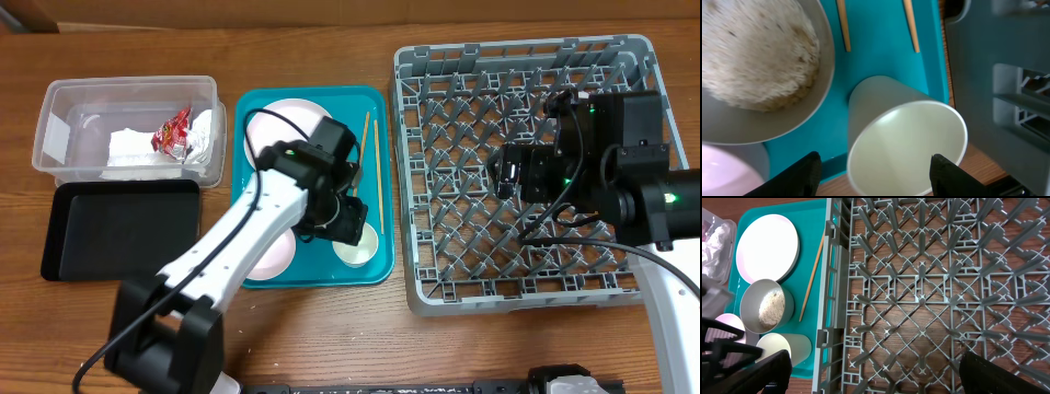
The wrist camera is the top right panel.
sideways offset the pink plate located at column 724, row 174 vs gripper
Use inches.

Probably 5.7 inches left.

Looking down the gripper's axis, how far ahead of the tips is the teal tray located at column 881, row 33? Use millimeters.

Approx. 95 millimeters.

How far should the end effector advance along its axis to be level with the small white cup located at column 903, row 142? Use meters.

0.053 meters along the approach axis.

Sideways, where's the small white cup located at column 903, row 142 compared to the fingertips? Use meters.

Looks like 0.024 meters right.

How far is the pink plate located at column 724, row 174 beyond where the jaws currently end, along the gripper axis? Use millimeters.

Around 46 millimeters forward.

